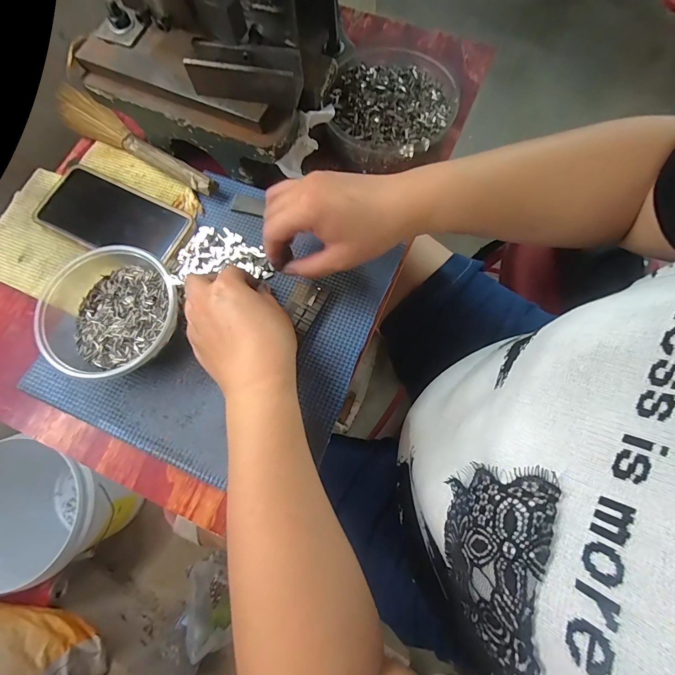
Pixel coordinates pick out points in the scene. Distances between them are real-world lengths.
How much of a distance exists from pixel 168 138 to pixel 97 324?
0.20 m

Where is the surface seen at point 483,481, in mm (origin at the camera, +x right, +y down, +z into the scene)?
(81, 80, 197)

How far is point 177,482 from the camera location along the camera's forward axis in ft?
1.00

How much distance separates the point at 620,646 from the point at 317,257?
26.2 cm

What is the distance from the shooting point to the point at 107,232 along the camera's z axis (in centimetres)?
36.1

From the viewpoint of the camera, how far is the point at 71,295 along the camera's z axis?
0.33 meters

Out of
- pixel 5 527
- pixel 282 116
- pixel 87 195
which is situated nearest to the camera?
pixel 282 116

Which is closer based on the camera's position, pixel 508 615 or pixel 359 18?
pixel 508 615

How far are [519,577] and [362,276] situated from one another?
256mm

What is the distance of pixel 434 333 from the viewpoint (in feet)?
1.65

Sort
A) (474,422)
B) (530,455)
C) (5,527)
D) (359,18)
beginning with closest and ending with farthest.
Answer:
(530,455) < (474,422) < (359,18) < (5,527)

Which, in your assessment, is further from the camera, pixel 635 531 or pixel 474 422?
pixel 474 422

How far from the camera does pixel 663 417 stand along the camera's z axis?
160 millimetres

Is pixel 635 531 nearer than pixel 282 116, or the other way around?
pixel 635 531

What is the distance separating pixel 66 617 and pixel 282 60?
971 millimetres

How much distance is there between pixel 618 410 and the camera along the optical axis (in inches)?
6.80

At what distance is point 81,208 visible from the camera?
36.6cm

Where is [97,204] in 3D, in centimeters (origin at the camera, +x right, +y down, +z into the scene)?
(-24.9, -13.8, 36.7)

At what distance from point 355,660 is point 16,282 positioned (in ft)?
1.44

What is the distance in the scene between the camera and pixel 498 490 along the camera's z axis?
7.28 inches

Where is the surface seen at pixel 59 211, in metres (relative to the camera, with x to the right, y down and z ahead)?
(-0.286, -0.129, 0.365)

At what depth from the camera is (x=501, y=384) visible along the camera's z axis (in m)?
0.26

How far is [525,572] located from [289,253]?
0.26 metres
